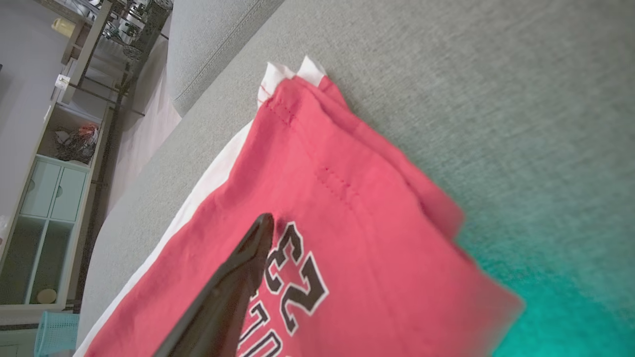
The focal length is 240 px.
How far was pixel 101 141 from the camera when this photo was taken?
2029 mm

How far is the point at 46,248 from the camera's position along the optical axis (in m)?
1.543

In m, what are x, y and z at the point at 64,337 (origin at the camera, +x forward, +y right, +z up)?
(1.340, -1.479, -0.814)

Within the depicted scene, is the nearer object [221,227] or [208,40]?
[221,227]

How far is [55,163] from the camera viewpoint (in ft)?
5.561

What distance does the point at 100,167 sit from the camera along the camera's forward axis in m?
2.166

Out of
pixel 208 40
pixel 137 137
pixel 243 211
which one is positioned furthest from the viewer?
pixel 137 137

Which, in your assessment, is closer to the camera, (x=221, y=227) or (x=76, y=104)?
(x=221, y=227)

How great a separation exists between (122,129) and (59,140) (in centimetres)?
47.5

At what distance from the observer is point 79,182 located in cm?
177.4

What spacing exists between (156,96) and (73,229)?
111.7cm

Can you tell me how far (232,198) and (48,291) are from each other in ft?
7.332

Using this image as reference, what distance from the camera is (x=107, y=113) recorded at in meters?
2.134

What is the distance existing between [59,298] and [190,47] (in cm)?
203.7

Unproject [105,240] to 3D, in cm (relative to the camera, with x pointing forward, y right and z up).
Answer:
(31.0, -27.5, -5.4)

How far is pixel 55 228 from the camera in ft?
5.283

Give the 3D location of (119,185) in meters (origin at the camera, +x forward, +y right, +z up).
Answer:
(1.805, -1.492, 0.099)

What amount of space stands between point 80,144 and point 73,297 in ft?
4.141

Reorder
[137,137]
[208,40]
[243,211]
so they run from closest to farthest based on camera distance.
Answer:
[243,211] → [208,40] → [137,137]

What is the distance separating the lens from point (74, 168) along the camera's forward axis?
1.783 metres

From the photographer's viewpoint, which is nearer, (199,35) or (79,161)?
(199,35)

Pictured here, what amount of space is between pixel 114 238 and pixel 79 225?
2019 mm

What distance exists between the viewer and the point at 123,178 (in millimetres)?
1770
